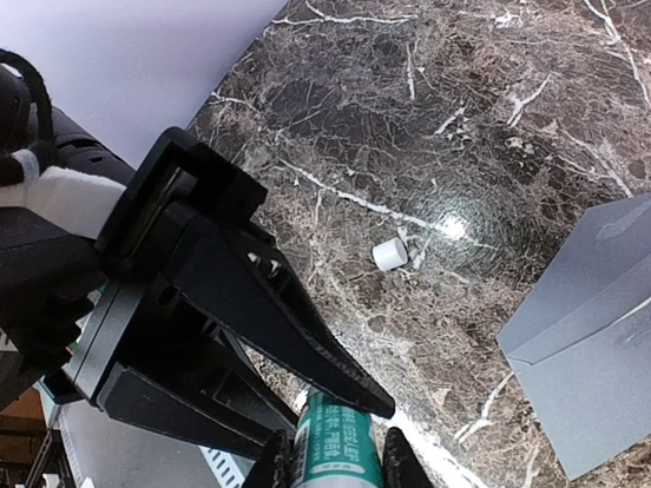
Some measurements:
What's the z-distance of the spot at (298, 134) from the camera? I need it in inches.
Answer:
Estimated at 18.8 in.
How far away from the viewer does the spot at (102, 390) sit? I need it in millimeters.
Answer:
Approximately 104 mm.
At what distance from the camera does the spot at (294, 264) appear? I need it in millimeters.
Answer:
Approximately 418 mm.
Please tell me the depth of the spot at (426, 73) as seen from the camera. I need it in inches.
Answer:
Somewhere near 15.7 in.
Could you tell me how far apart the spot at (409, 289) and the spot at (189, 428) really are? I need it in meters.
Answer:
Best guess: 0.258 m.
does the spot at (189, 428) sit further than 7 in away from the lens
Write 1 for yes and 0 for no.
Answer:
0
